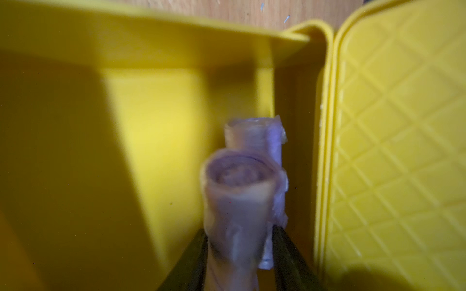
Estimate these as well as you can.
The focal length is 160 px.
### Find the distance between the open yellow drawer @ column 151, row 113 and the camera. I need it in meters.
0.091 meters

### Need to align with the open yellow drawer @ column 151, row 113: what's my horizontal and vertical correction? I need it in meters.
left by 0.048 meters, up by 0.062 meters

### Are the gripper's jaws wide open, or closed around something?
Closed around something

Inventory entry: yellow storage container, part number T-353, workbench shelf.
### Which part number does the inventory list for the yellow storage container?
T-353

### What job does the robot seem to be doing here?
Handling an object at a yellow container

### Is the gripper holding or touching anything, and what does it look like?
It seems to be gripping a pale, purplish cylinder with a recessed round end.

